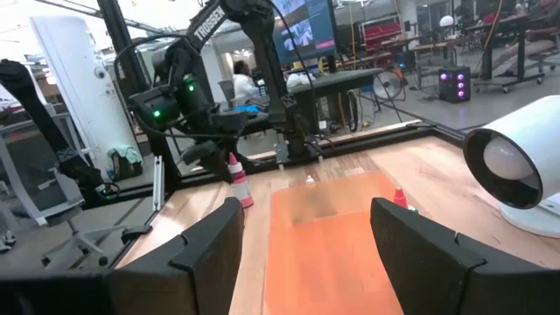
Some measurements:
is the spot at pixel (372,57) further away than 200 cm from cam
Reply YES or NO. YES
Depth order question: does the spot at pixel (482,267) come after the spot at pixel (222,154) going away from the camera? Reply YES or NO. NO
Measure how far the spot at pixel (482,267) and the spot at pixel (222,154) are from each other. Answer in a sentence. The 3D distance between the spot at pixel (482,267) and the spot at pixel (222,154) comes to 52.6 cm.
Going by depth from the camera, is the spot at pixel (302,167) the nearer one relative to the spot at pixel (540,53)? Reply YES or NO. YES
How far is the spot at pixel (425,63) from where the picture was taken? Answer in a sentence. In this image, the depth of the spot at pixel (425,63) is roughly 451.7 cm.
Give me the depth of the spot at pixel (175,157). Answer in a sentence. The spot at pixel (175,157) has a depth from the camera of 79.1 cm.
